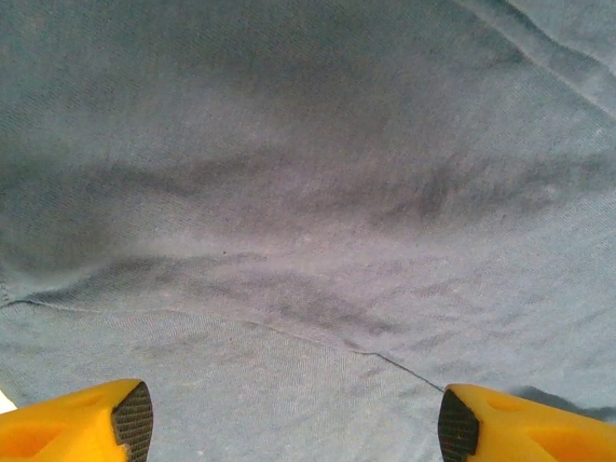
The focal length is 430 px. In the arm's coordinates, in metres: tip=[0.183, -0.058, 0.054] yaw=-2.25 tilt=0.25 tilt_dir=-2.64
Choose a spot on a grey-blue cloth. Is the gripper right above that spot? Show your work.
Grey-blue cloth: pixel (302, 208)
Going straight down, the gripper lands at: (262, 286)
Gap right in the image ≈ 0.013 m
Gap up in the image ≈ 0.025 m
Image right, in the arm's axes = (cos(yaw), sin(yaw)) = (cos(-2.25), sin(-2.25)) = (-0.628, -0.778)
Image up, in the arm's axes = (-sin(yaw), cos(yaw)) = (0.778, -0.628)
Move = gap right × image right + gap up × image up = 0.013 × (-0.628, -0.778) + 0.025 × (0.778, -0.628) = (0.011, -0.026) m
New position = tip + move = (0.183, -0.058) + (0.011, -0.026) = (0.194, -0.084) m
Length of the move = √(0.011² + (-0.026)²) = 0.028 m
Lined up (within 0.02 m)? 0.028 ≥ 0.02, so no
